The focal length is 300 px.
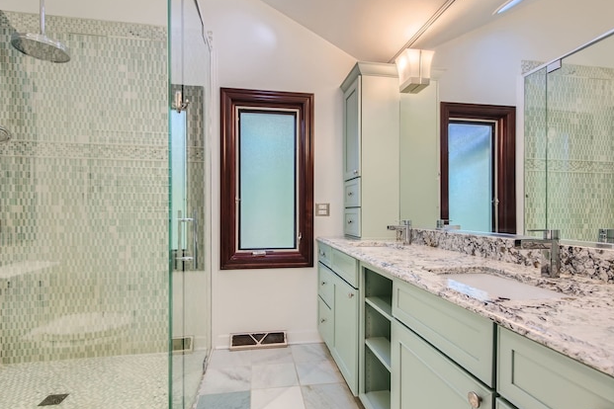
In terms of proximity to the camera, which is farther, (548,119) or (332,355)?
(332,355)

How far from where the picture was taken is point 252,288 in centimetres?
238

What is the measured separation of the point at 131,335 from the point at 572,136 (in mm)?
2617

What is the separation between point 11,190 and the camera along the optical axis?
1848 millimetres

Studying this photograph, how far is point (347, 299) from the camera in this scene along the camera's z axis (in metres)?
1.72

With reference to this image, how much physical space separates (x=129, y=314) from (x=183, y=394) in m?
0.85

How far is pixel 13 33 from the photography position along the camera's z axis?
1.90 metres

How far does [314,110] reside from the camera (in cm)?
245

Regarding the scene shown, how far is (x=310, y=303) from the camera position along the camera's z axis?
246 centimetres

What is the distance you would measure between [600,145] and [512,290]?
557mm

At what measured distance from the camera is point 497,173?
140 cm

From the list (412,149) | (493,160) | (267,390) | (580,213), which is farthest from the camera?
(412,149)

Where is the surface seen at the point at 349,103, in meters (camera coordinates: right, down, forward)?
(0.34, -0.80, 2.37)

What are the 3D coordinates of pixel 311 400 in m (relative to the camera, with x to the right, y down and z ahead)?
(0.03, 1.11, 1.68)

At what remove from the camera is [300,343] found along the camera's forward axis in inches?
94.6

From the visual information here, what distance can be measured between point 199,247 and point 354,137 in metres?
1.38

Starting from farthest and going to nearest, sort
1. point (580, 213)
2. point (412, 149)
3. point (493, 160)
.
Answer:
point (412, 149), point (493, 160), point (580, 213)

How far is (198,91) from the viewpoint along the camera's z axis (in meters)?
2.00

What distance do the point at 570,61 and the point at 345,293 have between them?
56.4 inches

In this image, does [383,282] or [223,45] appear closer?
[383,282]

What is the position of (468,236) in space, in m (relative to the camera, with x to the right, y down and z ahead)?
(0.82, 0.16, 1.52)

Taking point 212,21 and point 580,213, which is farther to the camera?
point 212,21

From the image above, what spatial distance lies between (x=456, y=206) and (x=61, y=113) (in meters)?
2.51
